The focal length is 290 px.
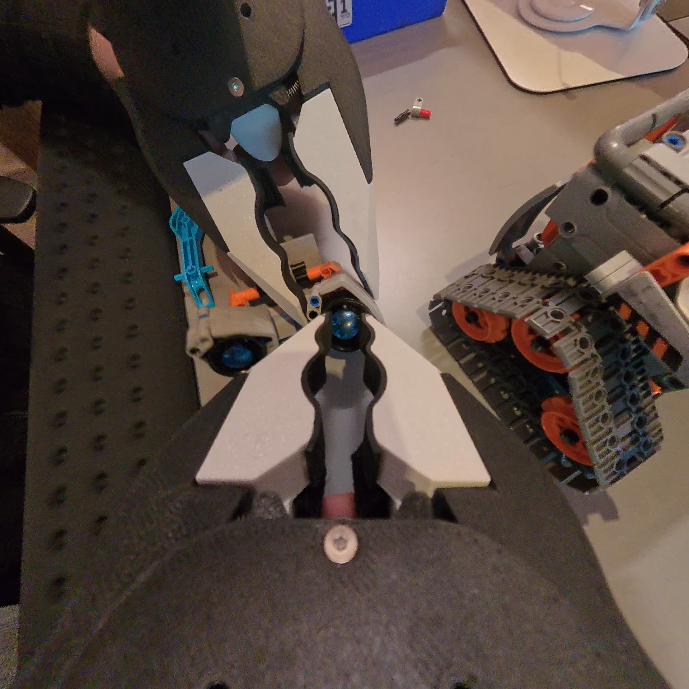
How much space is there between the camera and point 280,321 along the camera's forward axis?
0.187 metres

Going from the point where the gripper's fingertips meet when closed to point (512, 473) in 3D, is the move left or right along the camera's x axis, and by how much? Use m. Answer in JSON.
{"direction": "right", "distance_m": 0.037}

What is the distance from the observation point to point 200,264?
21.3 centimetres

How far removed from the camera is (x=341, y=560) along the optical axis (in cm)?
4.9

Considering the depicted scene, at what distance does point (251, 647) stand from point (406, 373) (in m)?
0.071

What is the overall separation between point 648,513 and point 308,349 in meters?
0.208

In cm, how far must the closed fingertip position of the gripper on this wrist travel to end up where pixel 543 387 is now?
12.9

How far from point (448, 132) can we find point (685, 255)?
0.790 feet

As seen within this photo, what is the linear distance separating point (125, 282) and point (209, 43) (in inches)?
6.12

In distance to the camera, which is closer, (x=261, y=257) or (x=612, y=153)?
(x=612, y=153)

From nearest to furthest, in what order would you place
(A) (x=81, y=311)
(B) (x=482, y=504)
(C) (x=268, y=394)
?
(B) (x=482, y=504), (C) (x=268, y=394), (A) (x=81, y=311)

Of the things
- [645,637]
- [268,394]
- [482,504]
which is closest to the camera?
[482,504]

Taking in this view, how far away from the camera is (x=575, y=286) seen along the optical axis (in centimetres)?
12.6

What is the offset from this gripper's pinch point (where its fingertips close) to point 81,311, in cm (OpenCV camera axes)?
(-17.9, -0.7, 4.4)

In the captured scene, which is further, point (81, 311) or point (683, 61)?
point (683, 61)

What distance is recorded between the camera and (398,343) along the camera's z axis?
10.9cm

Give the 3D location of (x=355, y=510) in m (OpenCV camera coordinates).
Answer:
(0.006, 0.096, 0.167)

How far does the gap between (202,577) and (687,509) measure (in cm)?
24.3

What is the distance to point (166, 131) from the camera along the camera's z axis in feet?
0.400

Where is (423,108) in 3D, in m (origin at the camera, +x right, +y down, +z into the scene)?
(0.072, -0.215, 0.263)

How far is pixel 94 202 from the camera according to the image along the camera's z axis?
0.228 metres

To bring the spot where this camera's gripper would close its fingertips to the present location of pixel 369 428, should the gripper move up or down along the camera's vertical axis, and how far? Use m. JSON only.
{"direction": "down", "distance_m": 0.037}

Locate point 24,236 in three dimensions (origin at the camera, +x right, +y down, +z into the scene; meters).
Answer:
(-1.164, -0.393, 1.053)

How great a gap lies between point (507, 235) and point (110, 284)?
25.5cm

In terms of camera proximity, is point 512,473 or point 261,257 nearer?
point 512,473

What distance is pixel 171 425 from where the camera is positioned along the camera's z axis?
171 mm

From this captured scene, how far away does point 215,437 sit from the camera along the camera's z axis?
7.2cm
